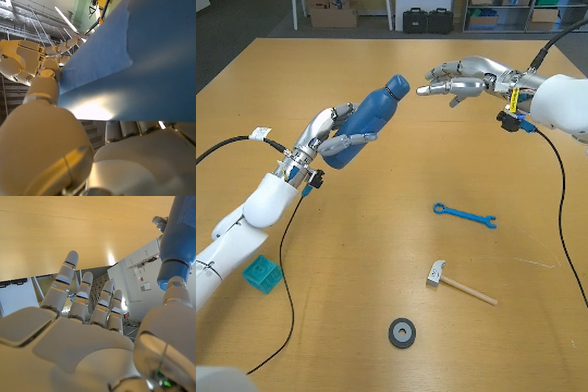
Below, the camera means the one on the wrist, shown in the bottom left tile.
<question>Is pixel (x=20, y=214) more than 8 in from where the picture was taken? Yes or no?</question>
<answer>yes</answer>
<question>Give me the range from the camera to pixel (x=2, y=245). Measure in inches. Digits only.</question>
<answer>27.4</answer>
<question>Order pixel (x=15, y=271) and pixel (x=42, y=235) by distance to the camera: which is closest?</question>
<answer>pixel (x=42, y=235)</answer>
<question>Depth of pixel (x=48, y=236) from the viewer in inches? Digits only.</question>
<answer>28.3</answer>
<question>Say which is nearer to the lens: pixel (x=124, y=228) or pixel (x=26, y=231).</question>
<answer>pixel (x=26, y=231)</answer>
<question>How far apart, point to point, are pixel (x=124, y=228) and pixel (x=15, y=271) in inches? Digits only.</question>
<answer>36.5</answer>
